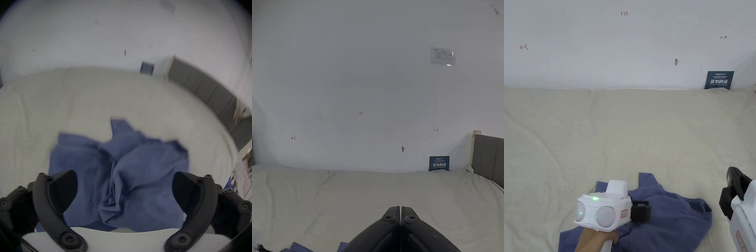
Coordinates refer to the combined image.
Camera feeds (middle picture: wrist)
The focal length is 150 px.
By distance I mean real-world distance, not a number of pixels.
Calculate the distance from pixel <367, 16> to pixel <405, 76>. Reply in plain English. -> As the crow flies, pixel <367, 16> to pixel <405, 76> is 70.0 centimetres.
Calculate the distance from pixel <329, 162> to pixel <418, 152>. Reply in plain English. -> As the crow flies, pixel <329, 162> to pixel <418, 152> is 74.7 centimetres.
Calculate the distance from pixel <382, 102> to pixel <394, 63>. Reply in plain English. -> As the crow flies, pixel <382, 102> to pixel <394, 63> is 33.4 centimetres.
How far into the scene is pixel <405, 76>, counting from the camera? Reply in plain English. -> From the lens, pixel <405, 76> is about 115.6 centimetres away.
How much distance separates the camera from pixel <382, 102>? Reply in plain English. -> Pixel <382, 102> lies at roughly 117.5 centimetres from the camera.
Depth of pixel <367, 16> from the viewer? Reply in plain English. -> The picture puts pixel <367, 16> at a depth of 116.9 centimetres.
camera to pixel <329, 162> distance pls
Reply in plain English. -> From the viewpoint of this photo, pixel <329, 162> is 121.9 centimetres away.
